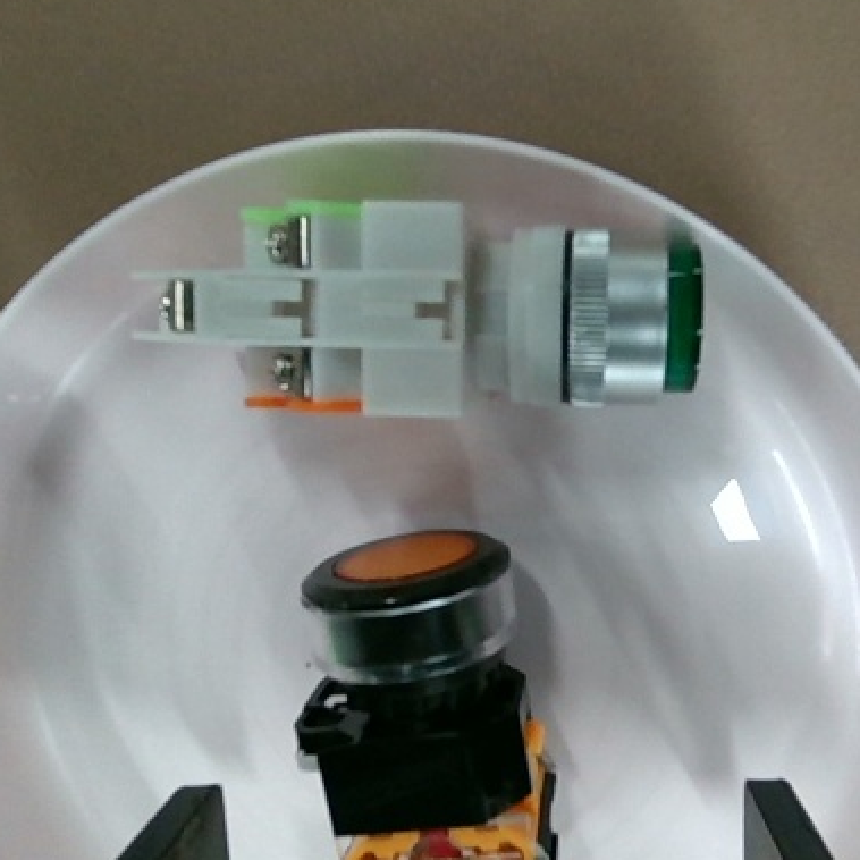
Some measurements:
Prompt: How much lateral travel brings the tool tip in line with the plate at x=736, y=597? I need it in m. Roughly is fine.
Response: 0.05 m right

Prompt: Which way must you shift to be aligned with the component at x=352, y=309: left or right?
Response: Left

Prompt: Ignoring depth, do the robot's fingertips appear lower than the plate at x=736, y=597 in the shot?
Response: Yes

